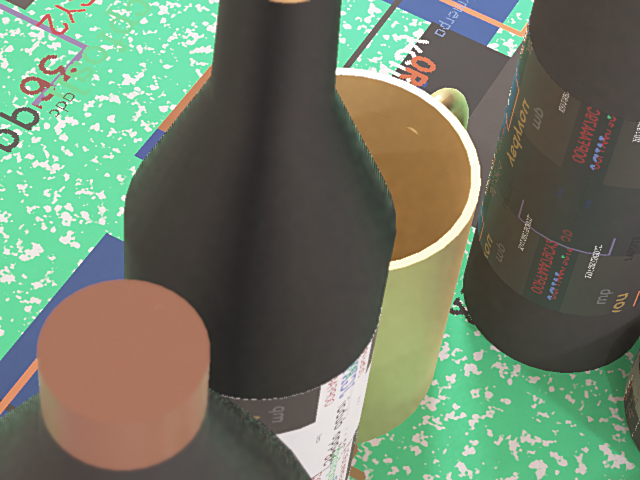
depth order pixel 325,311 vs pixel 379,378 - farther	Pixel 379,378
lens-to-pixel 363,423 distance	642 mm
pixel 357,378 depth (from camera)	508 mm
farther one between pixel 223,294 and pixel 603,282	Pixel 603,282
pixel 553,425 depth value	666 mm
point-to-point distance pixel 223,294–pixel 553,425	249 mm
